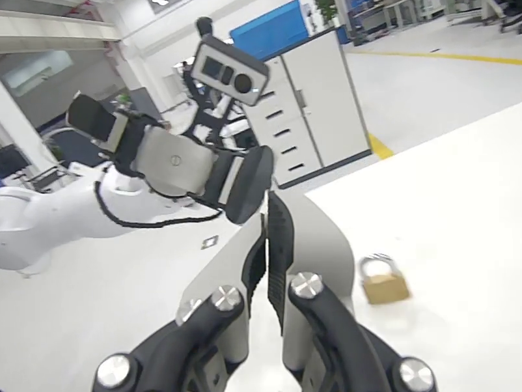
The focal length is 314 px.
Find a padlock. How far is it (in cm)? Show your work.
Location: (384, 281)
Endpoints: (362, 285), (401, 272)
Size in the image = √((401 − 362)² + (285 − 272)²) = 41 px
Actual size ≈ 4.1 cm
Distance from the camera = focal length × actual size ÷ size in the image = 314 × 4.1 ÷ 41 = 31.4 cm
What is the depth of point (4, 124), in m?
3.750
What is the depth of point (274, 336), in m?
0.363
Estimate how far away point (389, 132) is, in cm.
245.5
